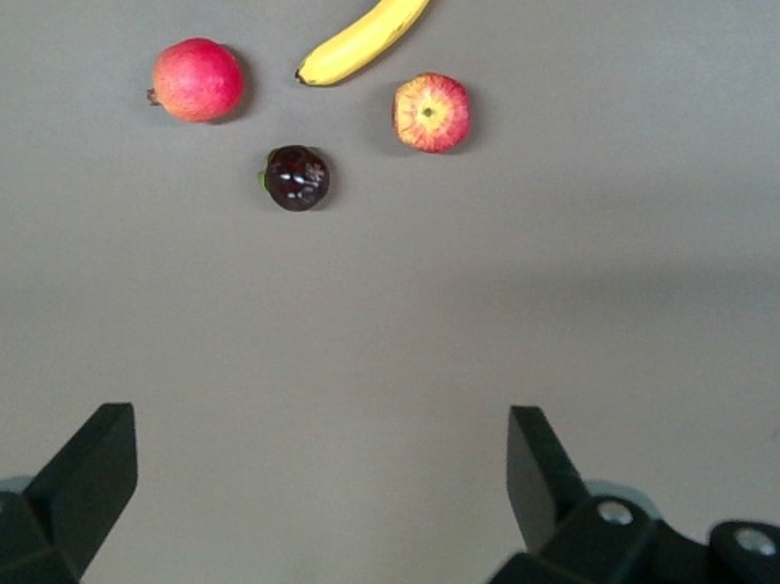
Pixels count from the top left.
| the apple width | 0.065 meters |
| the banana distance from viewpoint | 0.558 meters |
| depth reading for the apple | 0.537 meters |
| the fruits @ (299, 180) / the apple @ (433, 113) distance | 0.132 meters |
